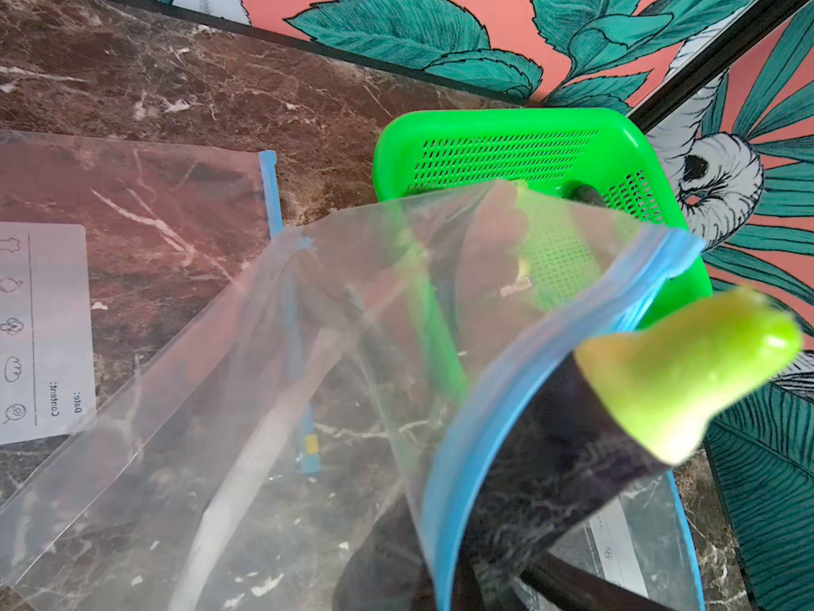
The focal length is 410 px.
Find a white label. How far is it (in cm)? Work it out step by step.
Pixel: (37, 307)
Edges: (37, 223), (41, 437)
Span in the image = √((41 − 37)² + (437 − 223)²) = 214 px
Physical span ≈ 13.9 cm
Depth = focal length × physical span / span in the image = 410 × 13.9 / 214 = 26.6 cm
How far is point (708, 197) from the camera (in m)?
0.62
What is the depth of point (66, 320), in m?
0.28
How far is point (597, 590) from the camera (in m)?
0.11
